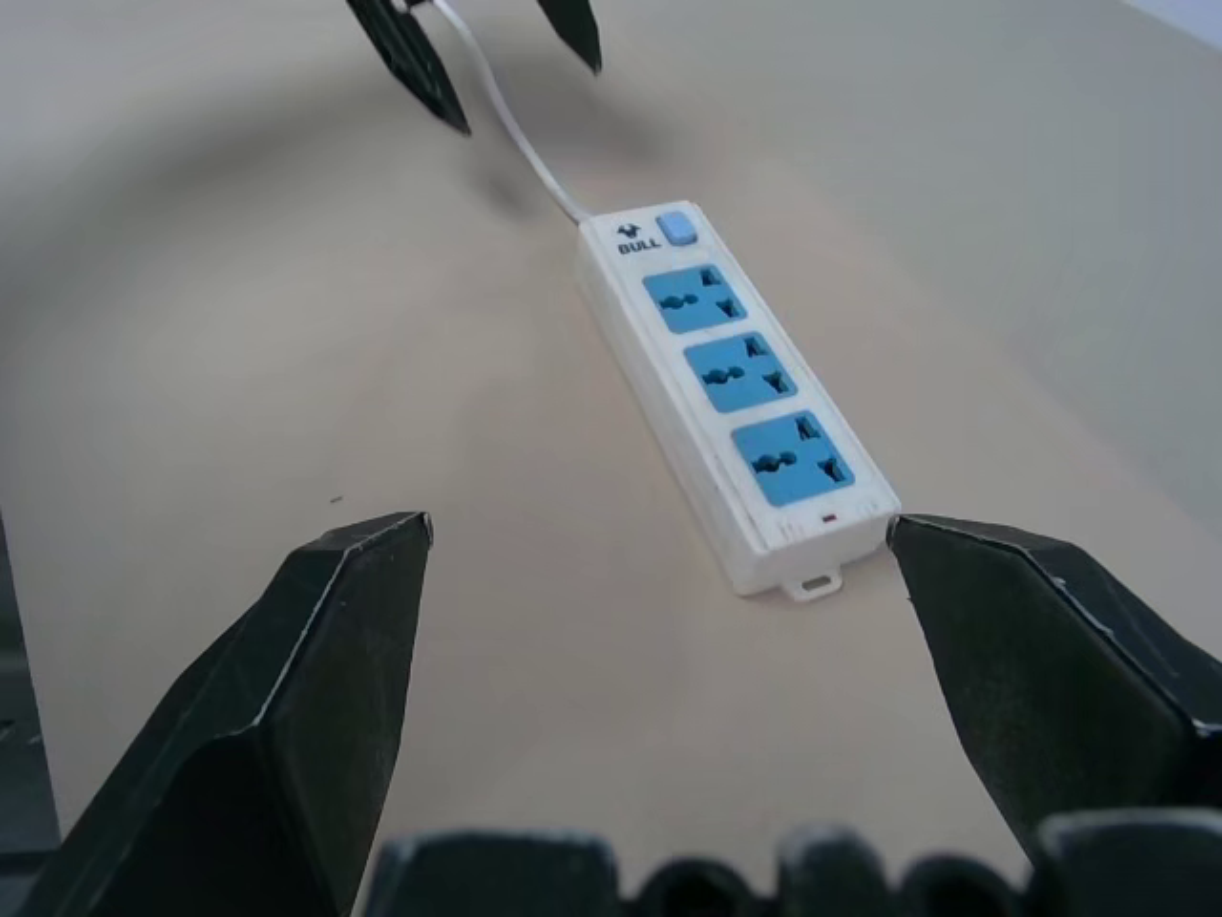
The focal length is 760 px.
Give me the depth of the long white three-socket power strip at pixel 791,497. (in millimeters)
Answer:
around 254 mm
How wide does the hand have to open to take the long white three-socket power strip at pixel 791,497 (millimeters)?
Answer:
around 63 mm
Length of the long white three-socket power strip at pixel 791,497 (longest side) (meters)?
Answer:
around 0.180 m
